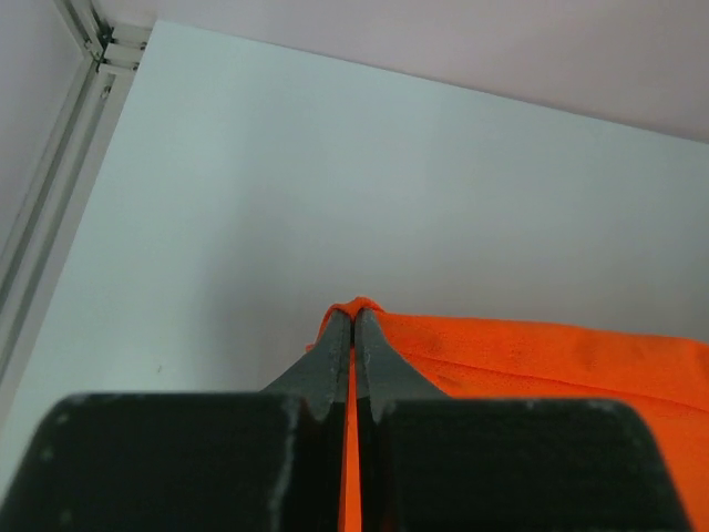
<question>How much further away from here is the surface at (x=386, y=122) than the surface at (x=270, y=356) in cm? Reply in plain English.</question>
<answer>by 11.3 cm</answer>
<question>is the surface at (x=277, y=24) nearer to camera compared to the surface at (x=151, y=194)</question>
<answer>nope</answer>
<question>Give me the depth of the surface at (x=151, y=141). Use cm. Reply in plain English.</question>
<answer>About 45.1 cm.</answer>
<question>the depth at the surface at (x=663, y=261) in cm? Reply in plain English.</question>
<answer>It's roughly 50.1 cm from the lens.</answer>
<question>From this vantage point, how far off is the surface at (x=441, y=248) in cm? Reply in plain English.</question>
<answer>It's about 46.0 cm away.</answer>
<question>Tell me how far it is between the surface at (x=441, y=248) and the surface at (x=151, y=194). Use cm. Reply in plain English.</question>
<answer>It comes to 30.3 cm.</answer>
